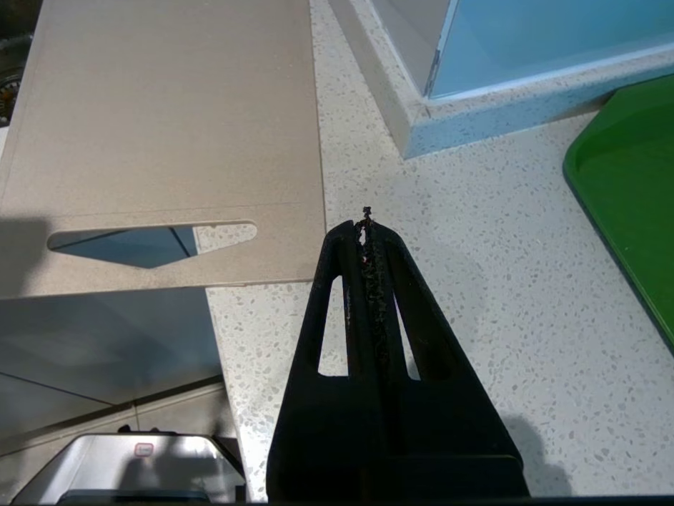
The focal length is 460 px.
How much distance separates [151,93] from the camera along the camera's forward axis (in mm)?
403

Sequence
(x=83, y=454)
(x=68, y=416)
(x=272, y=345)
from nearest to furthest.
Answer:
(x=272, y=345) → (x=83, y=454) → (x=68, y=416)

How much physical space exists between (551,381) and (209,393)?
1051 millimetres

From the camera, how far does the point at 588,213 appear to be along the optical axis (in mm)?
378

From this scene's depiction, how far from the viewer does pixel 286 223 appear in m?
0.359

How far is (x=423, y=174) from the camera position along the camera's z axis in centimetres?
38.5

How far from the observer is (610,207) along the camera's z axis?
38.0cm

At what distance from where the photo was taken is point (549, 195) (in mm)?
383

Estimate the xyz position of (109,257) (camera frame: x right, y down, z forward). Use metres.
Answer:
(-0.181, 0.004, 0.357)

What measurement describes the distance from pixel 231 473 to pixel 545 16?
837 mm

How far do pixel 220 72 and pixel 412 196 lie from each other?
209 millimetres

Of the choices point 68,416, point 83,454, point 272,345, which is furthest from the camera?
point 68,416

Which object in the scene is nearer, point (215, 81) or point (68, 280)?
point (68, 280)

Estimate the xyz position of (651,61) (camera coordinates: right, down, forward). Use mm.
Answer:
(257, -157, 386)

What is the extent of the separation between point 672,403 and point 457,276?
0.542 feet

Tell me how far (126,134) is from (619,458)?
1.444ft

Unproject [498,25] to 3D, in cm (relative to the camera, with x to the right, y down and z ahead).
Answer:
(10.6, -15.0, 30.7)

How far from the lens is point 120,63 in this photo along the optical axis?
415mm

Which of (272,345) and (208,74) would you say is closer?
(272,345)

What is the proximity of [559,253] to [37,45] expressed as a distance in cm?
49.9

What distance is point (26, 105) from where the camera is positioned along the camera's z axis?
39.2cm

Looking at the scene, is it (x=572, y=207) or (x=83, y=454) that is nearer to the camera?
(x=572, y=207)

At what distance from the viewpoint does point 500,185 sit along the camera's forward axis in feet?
1.262
